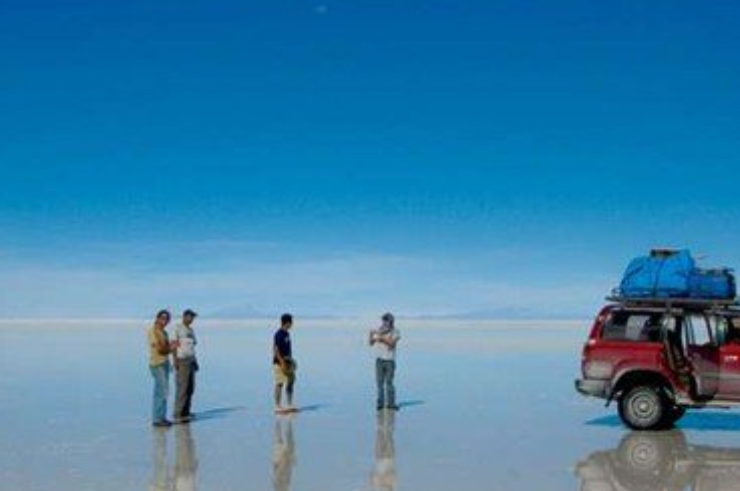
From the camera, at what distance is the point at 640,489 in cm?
1174

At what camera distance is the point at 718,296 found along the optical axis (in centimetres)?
1814

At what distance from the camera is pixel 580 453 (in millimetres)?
14528

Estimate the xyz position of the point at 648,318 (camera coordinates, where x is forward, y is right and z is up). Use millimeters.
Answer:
(18360, 4553, -1233)

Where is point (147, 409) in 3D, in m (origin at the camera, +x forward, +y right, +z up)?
(19.65, -4.08, -3.01)

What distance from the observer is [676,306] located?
18060mm

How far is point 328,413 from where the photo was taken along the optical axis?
19881 mm

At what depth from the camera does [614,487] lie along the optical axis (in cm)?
1181

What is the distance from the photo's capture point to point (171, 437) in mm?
15586

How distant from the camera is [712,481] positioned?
1246 centimetres

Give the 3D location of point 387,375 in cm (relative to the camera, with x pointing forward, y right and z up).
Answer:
(1985, 30, -237)

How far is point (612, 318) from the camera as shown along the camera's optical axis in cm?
1842

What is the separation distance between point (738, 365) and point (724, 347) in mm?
354

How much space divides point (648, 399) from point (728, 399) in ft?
4.07

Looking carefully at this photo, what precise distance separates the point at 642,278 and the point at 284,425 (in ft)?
20.8
